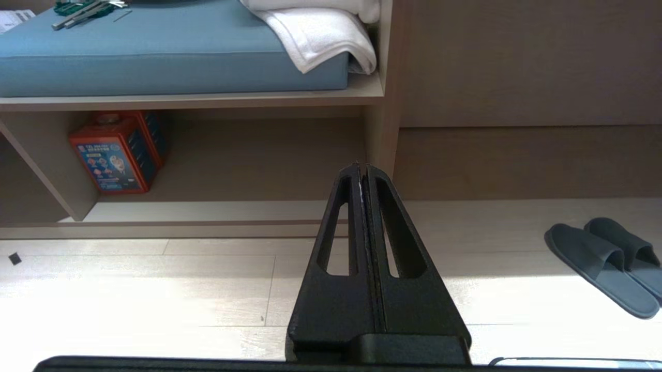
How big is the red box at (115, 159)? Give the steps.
Physical span ≈ 19.5 cm
Endpoints: (101, 125), (129, 192)
Span in the image = sqrt((129 - 101)^2 + (192 - 125)^2) = 73 px
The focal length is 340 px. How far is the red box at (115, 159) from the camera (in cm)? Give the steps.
Distance from the camera = focal length * physical span / span in the image = 340 * 19.5 / 73 = 90.8 cm
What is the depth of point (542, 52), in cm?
110.3
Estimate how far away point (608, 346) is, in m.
0.712
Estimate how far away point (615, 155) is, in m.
1.156
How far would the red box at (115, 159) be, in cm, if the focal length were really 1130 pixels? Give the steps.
Distance from the camera = focal length * physical span / span in the image = 1130 * 19.5 / 73 = 301.8 cm
